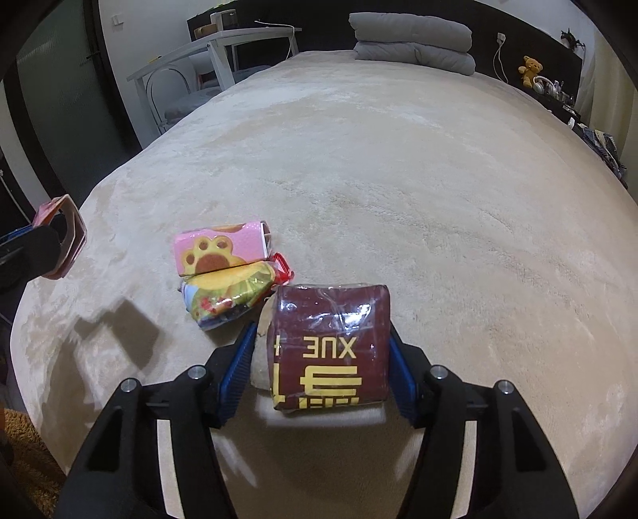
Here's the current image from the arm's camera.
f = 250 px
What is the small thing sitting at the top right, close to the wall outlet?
It is a golden-brown teddy bear.

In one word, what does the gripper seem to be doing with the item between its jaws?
Grasping

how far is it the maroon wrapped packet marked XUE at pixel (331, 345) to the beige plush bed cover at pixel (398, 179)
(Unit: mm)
about 164 mm

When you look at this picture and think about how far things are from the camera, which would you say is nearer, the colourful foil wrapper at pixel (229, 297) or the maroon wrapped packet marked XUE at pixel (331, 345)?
the maroon wrapped packet marked XUE

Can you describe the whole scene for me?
A wide-angle view looks across a bed with a plush beige cover, where a black gripper with blue pads is closing around a maroon packet with yellow lettering. Two colourful wrapped packets lie beside it, and part of another gripper holding something pink reaches in from the left. Folded grey bedding, a dark headboard, a white table and a teddy bear can be seen in the background.

